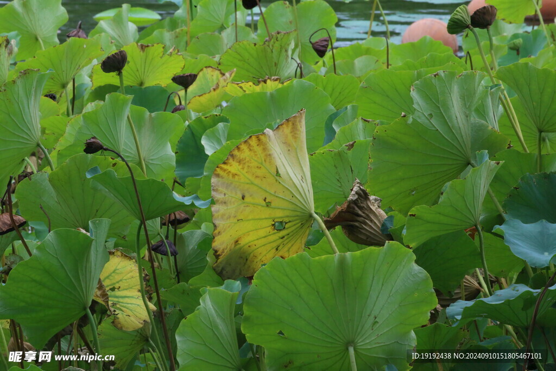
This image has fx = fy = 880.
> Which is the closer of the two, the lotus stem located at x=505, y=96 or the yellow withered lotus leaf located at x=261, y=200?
The yellow withered lotus leaf
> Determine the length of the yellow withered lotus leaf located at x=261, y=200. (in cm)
40.9 centimetres
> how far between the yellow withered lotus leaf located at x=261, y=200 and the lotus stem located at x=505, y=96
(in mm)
754 millimetres
